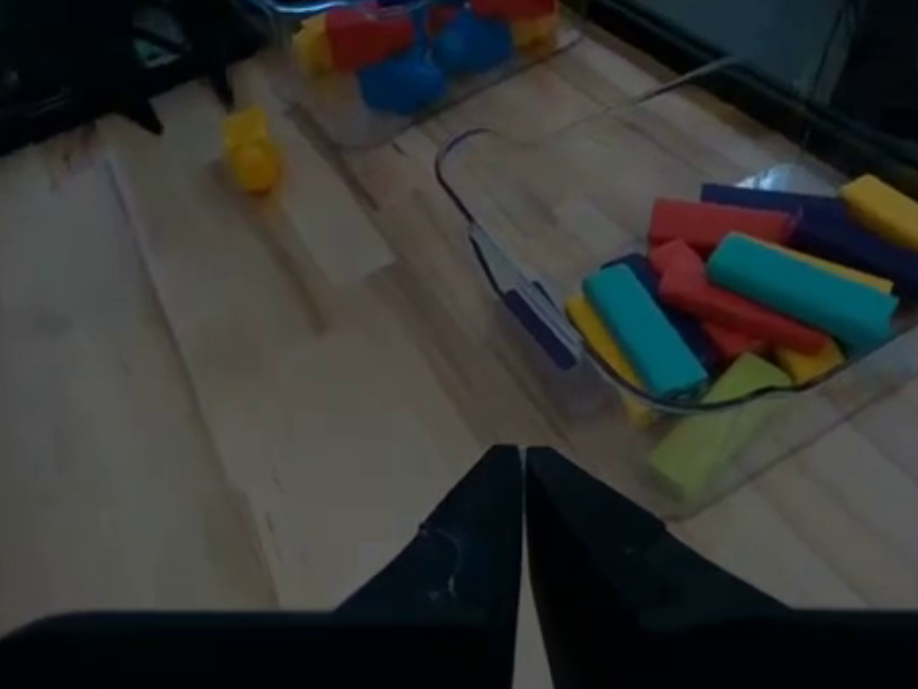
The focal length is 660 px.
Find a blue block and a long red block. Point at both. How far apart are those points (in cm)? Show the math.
Blue block: at (652, 346), depth ≈ 29.2 cm
Long red block: at (689, 293), depth ≈ 31.0 cm
Difference in the image plane ≈ 3.4 cm
Depth difference = 31.0 − 29.2 = 1.8 cm
Distance = √(difference in the image plane² + depth difference²) = √(3.4² + 1.8²) = 3.8 cm
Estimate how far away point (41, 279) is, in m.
0.428
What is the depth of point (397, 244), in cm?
40.3
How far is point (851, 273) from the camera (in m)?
0.299
